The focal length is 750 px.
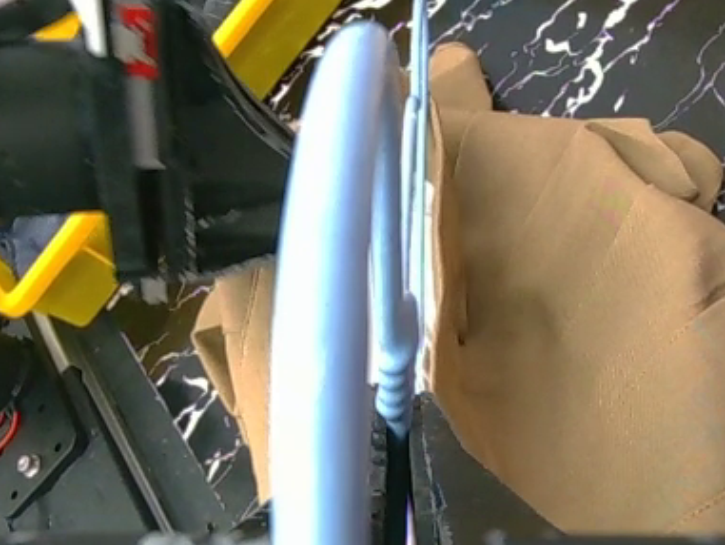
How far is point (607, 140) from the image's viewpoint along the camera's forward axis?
29.9 centimetres

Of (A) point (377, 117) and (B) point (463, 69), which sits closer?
(A) point (377, 117)

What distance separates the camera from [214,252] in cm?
27.7

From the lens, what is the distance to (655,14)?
39.0 cm

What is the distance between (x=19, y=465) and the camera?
469mm

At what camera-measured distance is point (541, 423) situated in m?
0.263

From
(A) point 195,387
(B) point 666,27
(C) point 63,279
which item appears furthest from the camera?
(C) point 63,279

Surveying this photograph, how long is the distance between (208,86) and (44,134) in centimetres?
5.1

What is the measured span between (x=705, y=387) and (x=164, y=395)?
31.9cm

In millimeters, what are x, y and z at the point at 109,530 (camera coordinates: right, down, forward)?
(-141, 144, 416)

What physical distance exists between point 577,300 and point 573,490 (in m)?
0.070

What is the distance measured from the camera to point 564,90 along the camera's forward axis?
39.8 cm

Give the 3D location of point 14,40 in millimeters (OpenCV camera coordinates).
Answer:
(-105, -70, 234)

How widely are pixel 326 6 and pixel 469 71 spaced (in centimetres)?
17.6

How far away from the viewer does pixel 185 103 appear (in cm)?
24.1

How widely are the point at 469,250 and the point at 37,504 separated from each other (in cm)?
31.8

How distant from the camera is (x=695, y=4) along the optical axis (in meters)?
0.379

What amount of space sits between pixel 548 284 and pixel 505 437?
0.061 m

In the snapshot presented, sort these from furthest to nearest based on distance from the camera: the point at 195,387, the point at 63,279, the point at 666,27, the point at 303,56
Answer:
the point at 303,56, the point at 63,279, the point at 195,387, the point at 666,27

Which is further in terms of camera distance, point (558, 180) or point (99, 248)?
point (99, 248)

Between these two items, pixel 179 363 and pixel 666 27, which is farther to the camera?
pixel 179 363

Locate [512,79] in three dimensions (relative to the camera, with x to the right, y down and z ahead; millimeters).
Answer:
(85, -109, 422)

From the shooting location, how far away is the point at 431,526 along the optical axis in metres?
0.086
